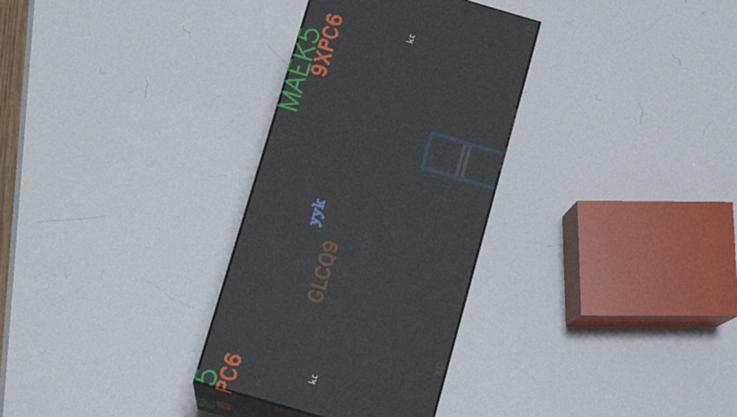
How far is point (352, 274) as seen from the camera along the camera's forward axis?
0.462 meters

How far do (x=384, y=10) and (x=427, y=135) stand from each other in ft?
0.121

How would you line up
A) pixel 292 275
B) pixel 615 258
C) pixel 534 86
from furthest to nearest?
pixel 534 86
pixel 615 258
pixel 292 275

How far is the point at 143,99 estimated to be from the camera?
54.7 centimetres

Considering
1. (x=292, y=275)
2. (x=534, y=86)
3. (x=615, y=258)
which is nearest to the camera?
(x=292, y=275)

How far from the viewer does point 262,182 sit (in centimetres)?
46.5

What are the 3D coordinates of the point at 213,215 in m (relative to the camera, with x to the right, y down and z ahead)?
(-0.048, 0.002, 0.541)

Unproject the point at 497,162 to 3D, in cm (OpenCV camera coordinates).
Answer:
(3.5, -1.2, 47.1)

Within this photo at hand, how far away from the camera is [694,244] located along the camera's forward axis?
52.7cm

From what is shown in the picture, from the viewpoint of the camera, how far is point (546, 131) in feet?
1.823

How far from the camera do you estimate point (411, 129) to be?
47.1cm

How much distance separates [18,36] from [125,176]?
0.864 metres

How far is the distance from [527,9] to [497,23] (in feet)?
0.285

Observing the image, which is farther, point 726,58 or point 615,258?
point 726,58

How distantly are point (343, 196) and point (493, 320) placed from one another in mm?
96

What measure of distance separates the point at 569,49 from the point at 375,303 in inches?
5.58

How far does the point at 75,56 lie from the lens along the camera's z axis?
1.799 feet

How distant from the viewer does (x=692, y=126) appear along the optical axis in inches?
22.05

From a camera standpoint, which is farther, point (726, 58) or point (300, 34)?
point (726, 58)

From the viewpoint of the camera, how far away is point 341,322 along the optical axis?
1.506 ft

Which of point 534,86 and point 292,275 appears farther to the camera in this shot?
point 534,86

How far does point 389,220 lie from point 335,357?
0.040 m

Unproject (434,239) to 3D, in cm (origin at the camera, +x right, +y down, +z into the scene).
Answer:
(1.8, 0.8, 46.6)
